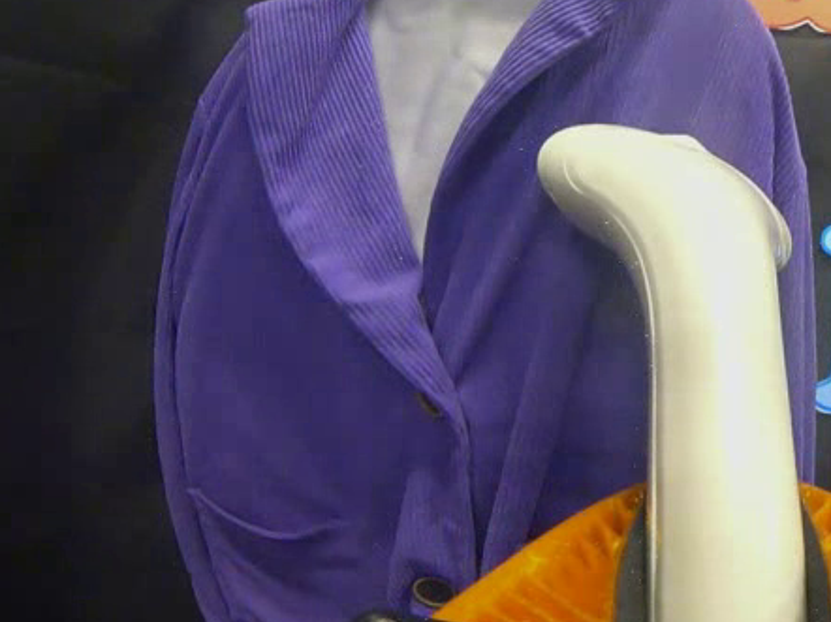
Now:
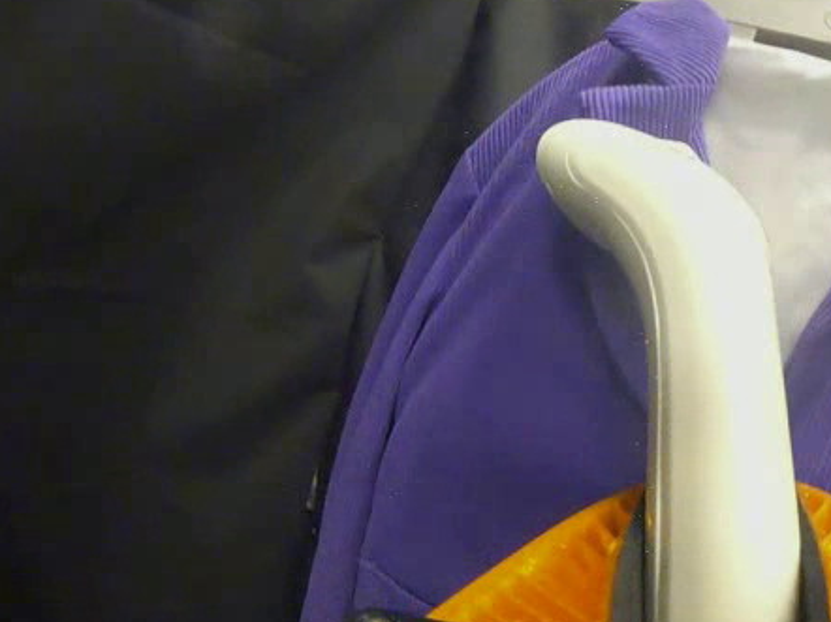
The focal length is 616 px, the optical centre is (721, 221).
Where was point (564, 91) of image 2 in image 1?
[255, 24]
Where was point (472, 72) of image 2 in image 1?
hidden
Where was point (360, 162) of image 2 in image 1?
hidden
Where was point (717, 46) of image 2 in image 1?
out of view
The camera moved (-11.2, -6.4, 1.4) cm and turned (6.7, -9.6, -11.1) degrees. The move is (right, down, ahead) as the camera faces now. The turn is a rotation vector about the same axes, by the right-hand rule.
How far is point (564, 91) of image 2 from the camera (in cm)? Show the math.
In image 1: (255, 24)
Lens distortion: too large to triangulate
Depth by eye: about 30.1 cm
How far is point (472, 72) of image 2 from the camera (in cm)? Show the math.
In image 1: hidden, so can't triangulate
Depth by eye: about 99.8 cm
